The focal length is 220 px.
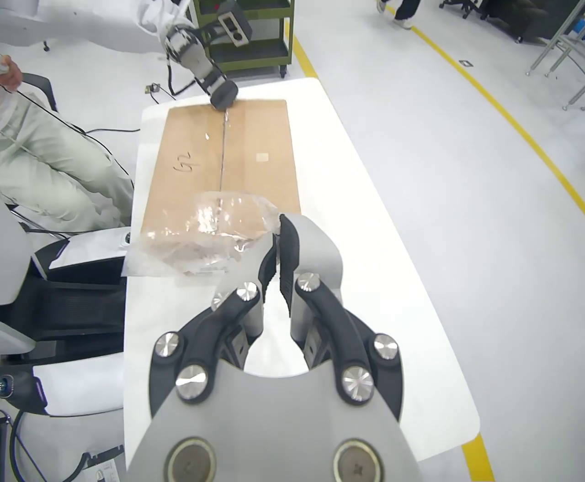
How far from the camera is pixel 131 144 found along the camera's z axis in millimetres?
1368

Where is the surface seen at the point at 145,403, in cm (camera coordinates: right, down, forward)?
(-23.9, 29.8, 35.8)

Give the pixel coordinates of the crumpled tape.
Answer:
(206,238)

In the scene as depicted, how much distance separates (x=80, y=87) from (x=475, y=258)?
9.962 ft

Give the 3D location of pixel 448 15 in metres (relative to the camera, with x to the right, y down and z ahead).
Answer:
(2.145, -2.819, 2.429)

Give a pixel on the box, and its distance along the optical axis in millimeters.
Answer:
(256, 137), 387 millimeters

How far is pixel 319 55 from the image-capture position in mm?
1845

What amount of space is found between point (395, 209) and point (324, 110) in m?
0.789

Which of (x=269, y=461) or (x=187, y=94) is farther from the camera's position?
(x=187, y=94)

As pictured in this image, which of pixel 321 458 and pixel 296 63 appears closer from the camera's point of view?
pixel 321 458

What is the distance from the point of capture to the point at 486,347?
90.1cm

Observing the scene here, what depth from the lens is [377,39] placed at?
2019 mm

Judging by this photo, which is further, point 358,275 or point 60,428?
point 60,428

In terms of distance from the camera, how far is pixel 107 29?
0.371m

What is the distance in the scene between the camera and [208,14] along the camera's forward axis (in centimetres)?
126.6

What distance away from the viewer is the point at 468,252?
109.6 centimetres

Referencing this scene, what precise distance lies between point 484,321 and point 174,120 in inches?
56.55

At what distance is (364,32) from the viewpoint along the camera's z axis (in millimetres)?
2073

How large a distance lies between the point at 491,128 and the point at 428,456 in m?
2.153
